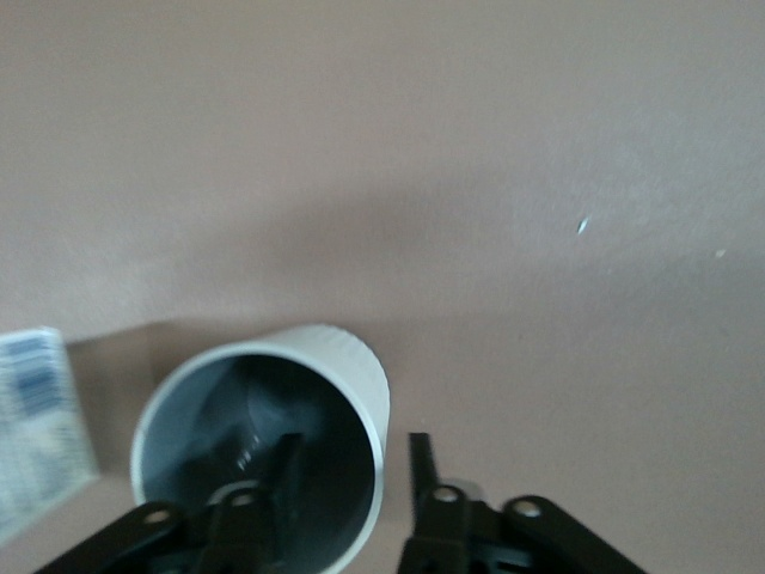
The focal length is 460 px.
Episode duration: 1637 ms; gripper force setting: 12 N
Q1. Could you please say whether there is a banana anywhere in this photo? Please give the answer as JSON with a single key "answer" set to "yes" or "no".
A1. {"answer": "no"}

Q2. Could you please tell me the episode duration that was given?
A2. 1637 ms

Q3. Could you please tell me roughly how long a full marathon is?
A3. About 42.2 kilometres

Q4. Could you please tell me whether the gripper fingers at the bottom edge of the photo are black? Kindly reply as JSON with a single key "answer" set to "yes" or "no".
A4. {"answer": "yes"}

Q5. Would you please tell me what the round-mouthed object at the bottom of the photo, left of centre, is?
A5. It is a white cup-like container lying on its side with its dark, open end facing the camera.

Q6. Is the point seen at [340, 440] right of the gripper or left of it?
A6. I'd say left.

